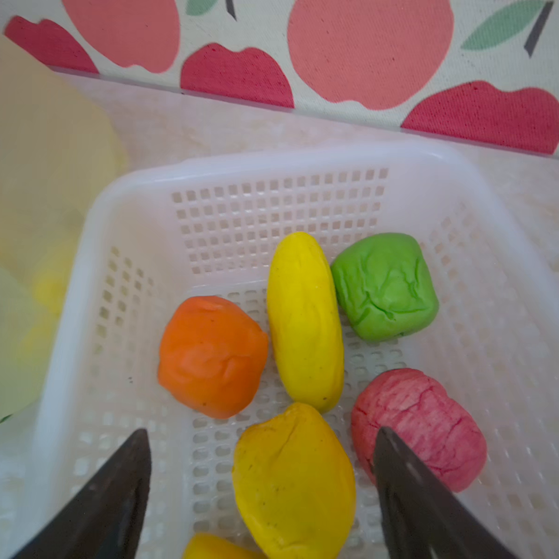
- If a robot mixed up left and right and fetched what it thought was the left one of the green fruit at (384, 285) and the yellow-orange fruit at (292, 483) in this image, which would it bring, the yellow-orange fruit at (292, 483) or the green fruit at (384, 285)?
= the green fruit
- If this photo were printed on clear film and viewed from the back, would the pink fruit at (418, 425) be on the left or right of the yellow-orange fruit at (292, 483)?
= left
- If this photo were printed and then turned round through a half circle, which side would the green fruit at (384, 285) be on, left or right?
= left
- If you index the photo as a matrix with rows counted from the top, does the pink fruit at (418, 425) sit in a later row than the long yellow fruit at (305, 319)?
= yes
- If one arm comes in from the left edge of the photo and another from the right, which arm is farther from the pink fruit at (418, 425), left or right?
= left
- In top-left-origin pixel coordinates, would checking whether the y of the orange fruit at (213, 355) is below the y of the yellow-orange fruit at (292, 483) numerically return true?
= yes
